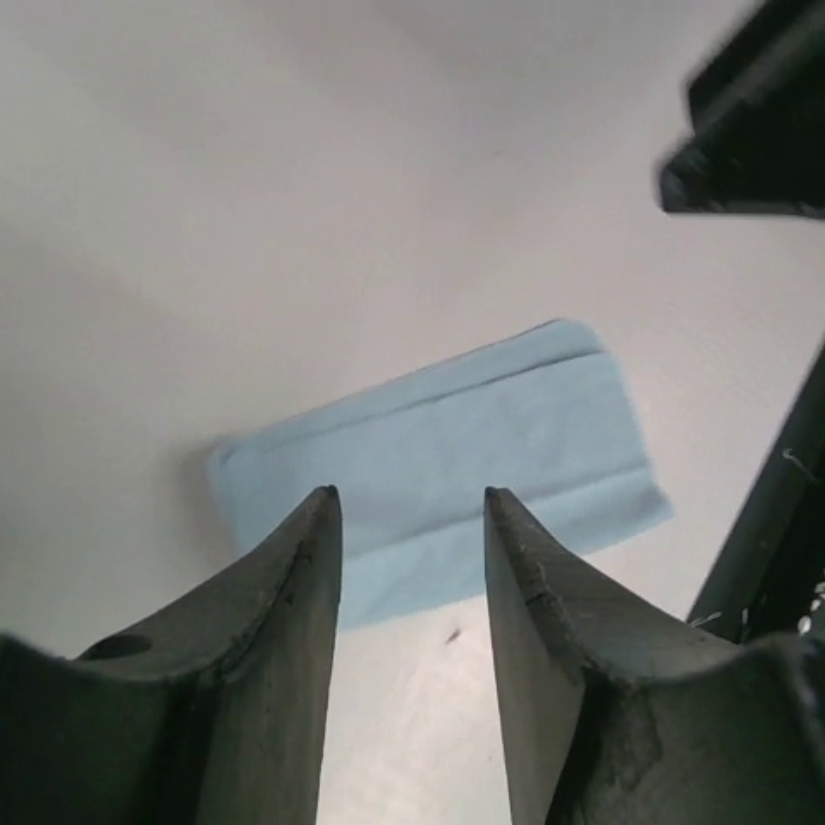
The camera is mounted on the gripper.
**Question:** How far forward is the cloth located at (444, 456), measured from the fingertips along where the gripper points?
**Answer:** 5.4 cm

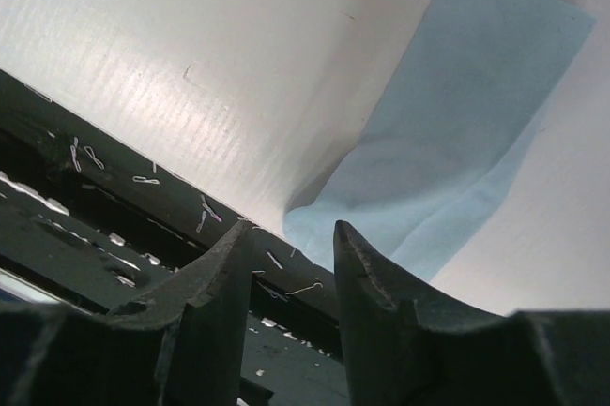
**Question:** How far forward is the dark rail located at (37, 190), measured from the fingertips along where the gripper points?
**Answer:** 2.4 cm

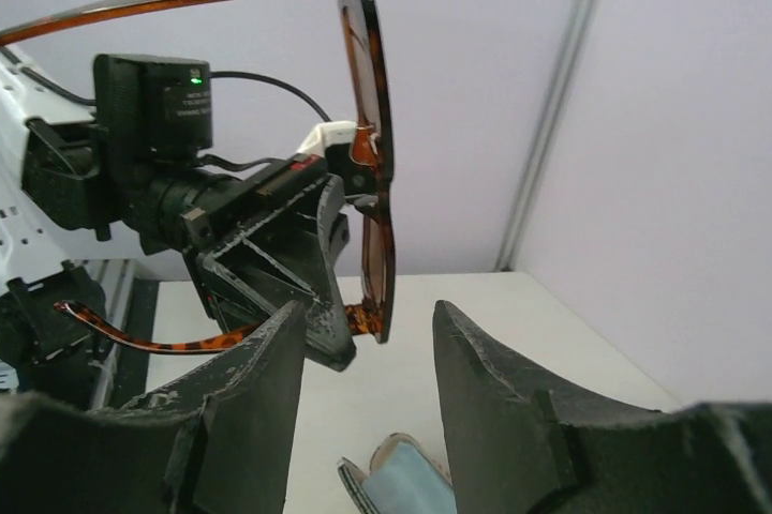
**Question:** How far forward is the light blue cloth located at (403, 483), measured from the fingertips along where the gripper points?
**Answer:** 2.7 cm

